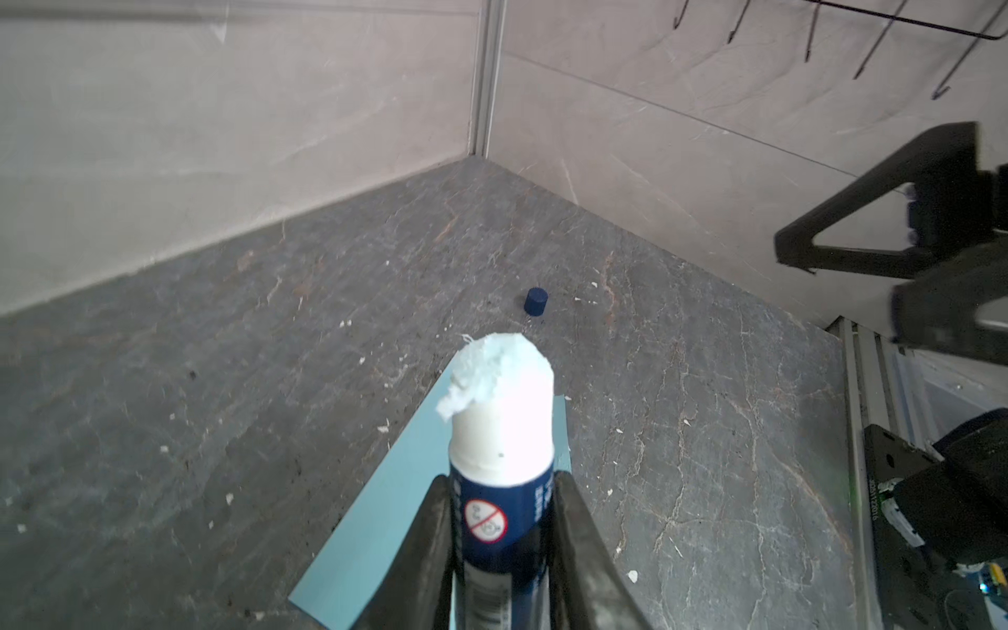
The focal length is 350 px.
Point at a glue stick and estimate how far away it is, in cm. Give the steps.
Pixel: (495, 403)
Endpoints: (451, 482), (552, 481)
Size in the image = sqrt((552 - 451)^2 + (482 - 481)^2) = 101 px
Physical size: about 2.1 cm
Distance from the camera = focal length * physical size / size in the image = 350 * 2.1 / 101 = 7.3 cm
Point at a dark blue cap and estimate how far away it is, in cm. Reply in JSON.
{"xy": [537, 296], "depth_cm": 43.4}
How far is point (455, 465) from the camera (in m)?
0.072
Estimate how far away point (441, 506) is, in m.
0.083
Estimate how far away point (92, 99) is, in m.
0.329
